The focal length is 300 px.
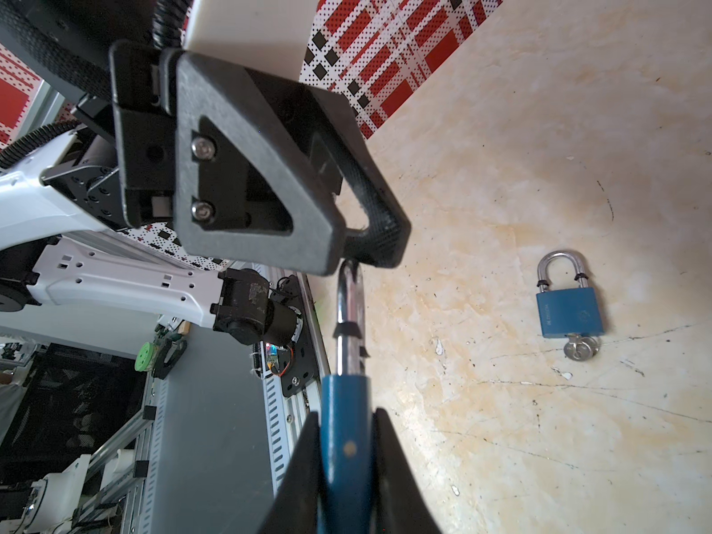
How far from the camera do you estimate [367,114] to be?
63.4 centimetres

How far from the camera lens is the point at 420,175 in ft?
1.561

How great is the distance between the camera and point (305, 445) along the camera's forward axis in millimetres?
80

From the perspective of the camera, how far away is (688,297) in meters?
0.249

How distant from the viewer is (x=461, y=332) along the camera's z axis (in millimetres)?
344

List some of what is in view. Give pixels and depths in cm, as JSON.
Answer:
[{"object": "blue padlock", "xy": [344, 412], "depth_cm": 7.3}]

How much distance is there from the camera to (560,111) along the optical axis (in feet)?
1.227

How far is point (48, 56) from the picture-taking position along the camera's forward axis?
0.431 ft

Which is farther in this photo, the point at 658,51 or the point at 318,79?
the point at 318,79

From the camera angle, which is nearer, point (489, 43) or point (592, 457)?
point (592, 457)

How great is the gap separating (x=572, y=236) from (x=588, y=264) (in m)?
0.032

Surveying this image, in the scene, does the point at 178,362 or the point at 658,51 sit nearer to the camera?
the point at 658,51

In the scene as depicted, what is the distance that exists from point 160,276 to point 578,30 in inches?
24.47

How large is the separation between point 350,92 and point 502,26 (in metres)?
0.271

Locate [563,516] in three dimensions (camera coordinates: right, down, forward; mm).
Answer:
(160, 181, 244)

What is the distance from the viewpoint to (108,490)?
25.33 inches

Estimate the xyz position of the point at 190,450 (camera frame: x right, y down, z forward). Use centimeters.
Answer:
(-31.5, 32.5, 55.6)

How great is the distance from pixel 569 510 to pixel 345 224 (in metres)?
0.301
